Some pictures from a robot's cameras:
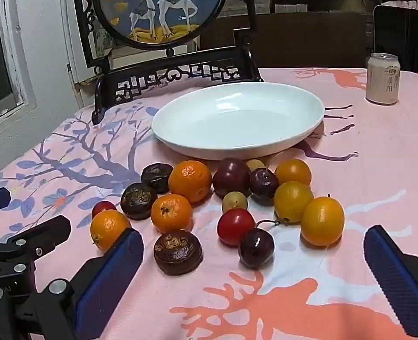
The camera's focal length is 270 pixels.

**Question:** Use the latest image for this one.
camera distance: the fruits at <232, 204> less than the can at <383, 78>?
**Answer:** yes

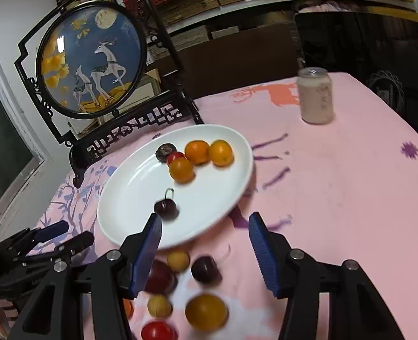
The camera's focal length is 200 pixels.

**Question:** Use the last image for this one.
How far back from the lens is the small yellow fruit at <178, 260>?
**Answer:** Depth: 7.4 in.

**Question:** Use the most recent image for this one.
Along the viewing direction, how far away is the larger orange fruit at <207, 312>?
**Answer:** It's about 5.1 in away.

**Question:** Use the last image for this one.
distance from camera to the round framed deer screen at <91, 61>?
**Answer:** That's 14.0 in.

